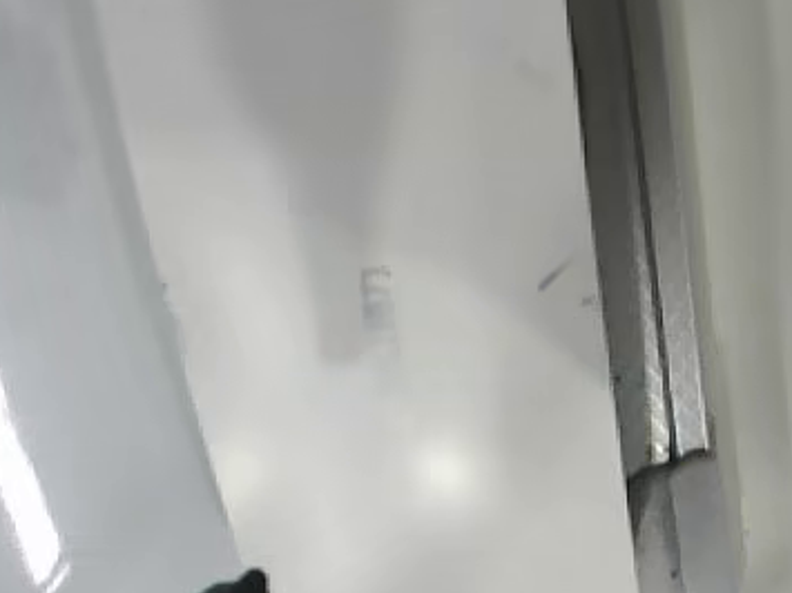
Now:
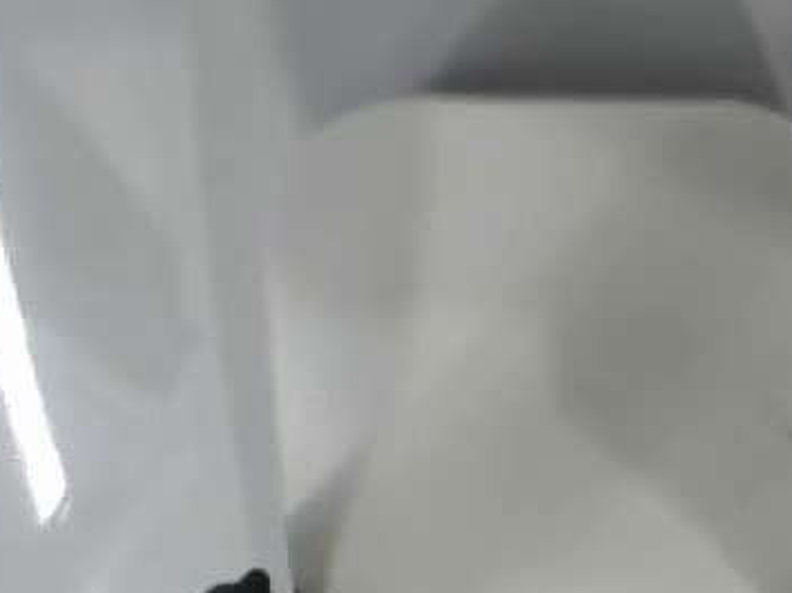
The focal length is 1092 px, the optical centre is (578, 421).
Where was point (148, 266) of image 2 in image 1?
[32, 92]
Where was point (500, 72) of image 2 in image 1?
out of view
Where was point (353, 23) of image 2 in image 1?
out of view
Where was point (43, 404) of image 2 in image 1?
out of view
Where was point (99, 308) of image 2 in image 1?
out of view
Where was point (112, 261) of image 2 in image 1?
[1, 93]
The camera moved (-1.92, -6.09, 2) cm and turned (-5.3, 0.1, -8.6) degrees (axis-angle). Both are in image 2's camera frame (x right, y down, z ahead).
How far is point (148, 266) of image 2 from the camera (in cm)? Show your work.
Same point in image 1: (32, 92)
Lens distortion: small
Without the rotation = (32, 92) rotated by (5.3, -0.1, 8.6) degrees = (75, -104)
Disparity in y = -104 - 266 = -370 px
Pixels from centre = -104 - 421 = -525 px
Depth = (focal length * move down - pixels from centre * move ahead) / disparity = (1092 * (-6.09) - (-525) * 2) / (-370) = (-6650.28 - (-1050)) / (-370) = -5600.28 / (-370) = 15.1 cm
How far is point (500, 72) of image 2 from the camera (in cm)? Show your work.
Same point in image 1: out of view, so can't triangulate
Estimated depth ≈ 13.5 cm
